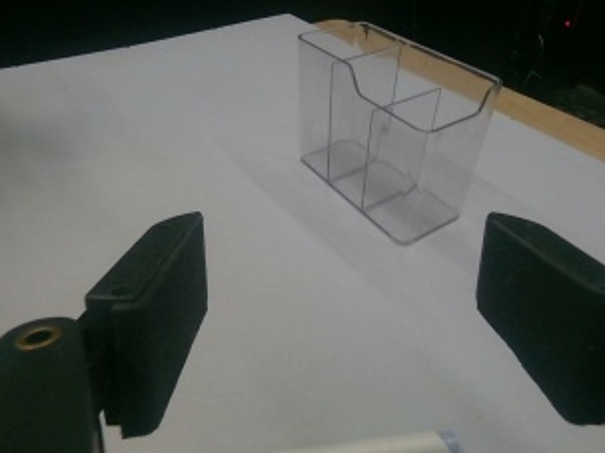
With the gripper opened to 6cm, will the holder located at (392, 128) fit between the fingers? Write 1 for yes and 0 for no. 0
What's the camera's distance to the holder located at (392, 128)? 251mm
